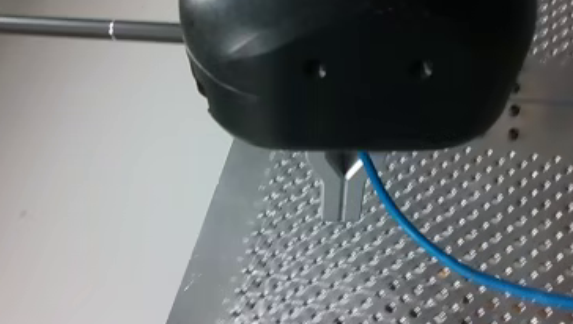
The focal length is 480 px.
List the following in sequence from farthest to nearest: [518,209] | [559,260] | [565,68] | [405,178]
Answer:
[565,68] > [405,178] > [518,209] > [559,260]

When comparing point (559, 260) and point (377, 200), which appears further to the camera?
point (377, 200)

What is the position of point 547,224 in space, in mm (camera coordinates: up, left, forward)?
(-55, -229, 411)

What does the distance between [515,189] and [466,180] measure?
4.3cm

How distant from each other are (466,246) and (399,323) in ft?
0.299

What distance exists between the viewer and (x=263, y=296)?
0.422m

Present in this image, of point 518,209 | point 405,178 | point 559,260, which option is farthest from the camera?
point 405,178

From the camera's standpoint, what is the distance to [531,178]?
43.4 centimetres

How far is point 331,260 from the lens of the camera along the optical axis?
1.403 ft

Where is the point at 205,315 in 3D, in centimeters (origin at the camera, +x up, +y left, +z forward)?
(-13.7, 7.2, 42.3)

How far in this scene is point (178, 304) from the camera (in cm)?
43.4

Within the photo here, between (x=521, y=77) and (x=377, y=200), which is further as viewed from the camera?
(x=521, y=77)

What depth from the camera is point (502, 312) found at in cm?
37.5

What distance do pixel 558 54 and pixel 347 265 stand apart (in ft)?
1.066

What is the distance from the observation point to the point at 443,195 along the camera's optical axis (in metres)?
0.442

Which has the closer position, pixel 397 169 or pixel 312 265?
pixel 312 265

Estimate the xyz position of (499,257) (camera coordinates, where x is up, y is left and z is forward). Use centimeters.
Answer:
(-8.2, -18.3, 40.1)

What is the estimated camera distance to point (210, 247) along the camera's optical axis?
460 mm

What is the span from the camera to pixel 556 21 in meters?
0.532

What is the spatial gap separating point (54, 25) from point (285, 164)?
0.475 m

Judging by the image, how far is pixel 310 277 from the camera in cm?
42.2

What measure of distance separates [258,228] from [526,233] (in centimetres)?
24.1

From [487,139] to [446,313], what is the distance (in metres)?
0.182
